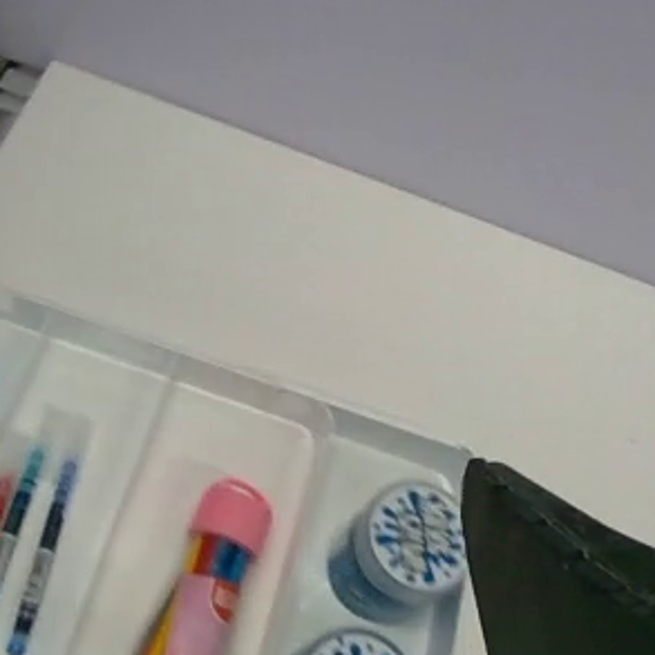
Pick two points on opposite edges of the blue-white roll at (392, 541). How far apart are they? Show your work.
Actual span ≈ 5.9 cm
Edges: (371, 505), (428, 604)
Span in the image = √((428 − 371)² + (604 − 505)²) = 114 px
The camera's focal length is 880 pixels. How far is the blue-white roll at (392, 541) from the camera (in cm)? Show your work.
Depth = focal length × actual span ÷ span in the image = 880 × 5.9 ÷ 114 = 45.5 cm
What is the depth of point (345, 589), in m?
0.499
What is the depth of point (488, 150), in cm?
62.6
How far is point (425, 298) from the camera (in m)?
0.633
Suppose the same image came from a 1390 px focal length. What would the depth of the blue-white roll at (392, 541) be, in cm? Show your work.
Depth = focal length × actual span ÷ span in the image = 1390 × 5.9 ÷ 114 = 71.9 cm
